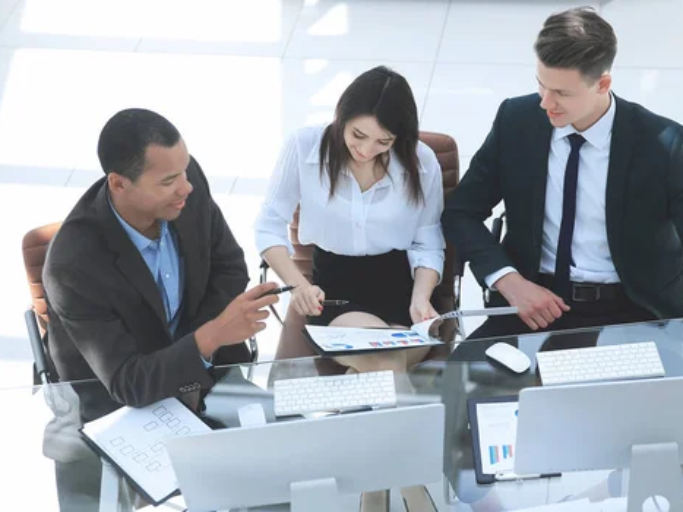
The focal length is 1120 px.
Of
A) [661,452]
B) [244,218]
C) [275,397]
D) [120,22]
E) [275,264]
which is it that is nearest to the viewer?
[661,452]

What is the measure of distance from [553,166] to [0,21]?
3.79 metres

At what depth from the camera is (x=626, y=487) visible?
2.41 m

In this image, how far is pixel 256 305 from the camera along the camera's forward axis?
2.65 m

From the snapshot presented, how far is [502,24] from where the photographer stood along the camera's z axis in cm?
564

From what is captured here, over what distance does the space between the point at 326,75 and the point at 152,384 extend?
9.85 ft

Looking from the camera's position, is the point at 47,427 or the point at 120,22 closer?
the point at 47,427

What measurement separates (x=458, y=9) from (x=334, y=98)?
40.8 inches

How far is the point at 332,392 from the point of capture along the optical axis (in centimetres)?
263

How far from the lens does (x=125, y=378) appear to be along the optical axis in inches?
102

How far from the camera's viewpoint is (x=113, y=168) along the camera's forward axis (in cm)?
268

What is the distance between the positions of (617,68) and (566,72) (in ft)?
8.44

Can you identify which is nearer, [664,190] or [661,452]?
[661,452]

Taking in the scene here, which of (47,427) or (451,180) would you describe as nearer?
(47,427)

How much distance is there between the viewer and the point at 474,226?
318 cm

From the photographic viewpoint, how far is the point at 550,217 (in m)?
3.10

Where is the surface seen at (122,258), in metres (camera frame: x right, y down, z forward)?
(-0.53, 0.01, 2.73)

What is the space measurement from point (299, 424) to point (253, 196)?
265 centimetres

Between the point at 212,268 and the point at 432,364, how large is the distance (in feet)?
2.37

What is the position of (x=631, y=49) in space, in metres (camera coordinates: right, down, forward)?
(1.40, -1.00, 5.38)

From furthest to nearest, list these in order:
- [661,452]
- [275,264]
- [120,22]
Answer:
[120,22], [275,264], [661,452]

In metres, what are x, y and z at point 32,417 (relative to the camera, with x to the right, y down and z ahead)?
(-0.72, 0.38, 2.63)

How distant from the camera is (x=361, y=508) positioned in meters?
2.59
